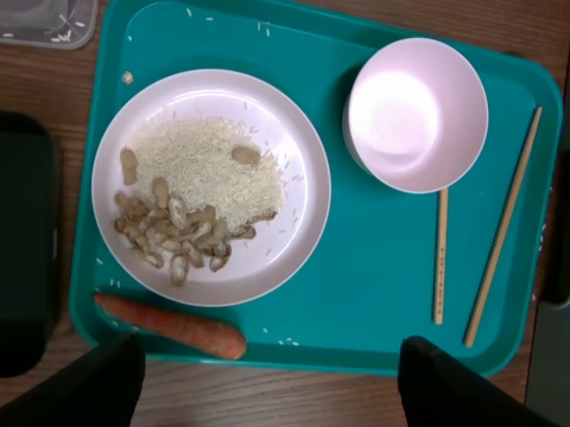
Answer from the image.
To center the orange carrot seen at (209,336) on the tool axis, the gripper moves 5.0 centimeters left and 14.7 centimeters down.
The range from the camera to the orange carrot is 30.3 centimeters.
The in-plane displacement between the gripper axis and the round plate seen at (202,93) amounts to 5.6 centimeters left and 2.4 centimeters up.
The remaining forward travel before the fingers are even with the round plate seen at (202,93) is 24.6 centimeters.
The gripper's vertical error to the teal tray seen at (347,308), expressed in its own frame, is 16.0 centimeters down.
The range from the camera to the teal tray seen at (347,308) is 35.1 centimeters.
